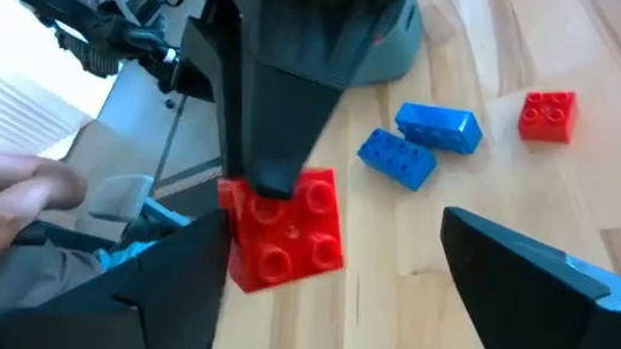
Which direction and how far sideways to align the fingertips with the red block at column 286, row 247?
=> Just about 1.7 cm left.
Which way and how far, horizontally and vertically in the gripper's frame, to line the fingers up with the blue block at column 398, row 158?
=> Go 6.2 cm right and 5.2 cm down.
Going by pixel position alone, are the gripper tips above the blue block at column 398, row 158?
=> No.
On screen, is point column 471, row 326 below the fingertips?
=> Yes.
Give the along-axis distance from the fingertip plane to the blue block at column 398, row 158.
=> That'd be 20.2 cm.
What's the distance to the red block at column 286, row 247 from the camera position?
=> Roughly 10.5 cm.
